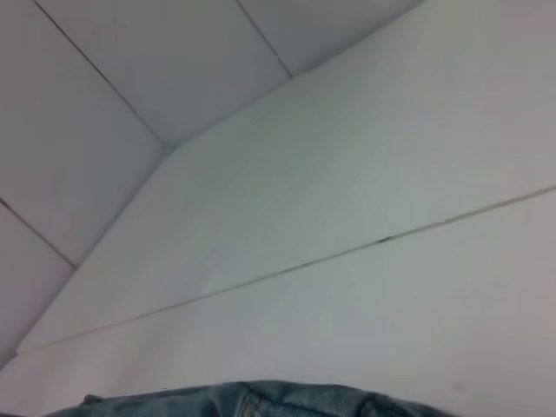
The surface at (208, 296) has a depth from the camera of 0.569 m.
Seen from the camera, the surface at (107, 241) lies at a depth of 1.042 m.
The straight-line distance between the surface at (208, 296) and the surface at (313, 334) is 0.198 m.
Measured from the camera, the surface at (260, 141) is 0.893 m away.
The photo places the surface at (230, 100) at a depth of 1.096 m.
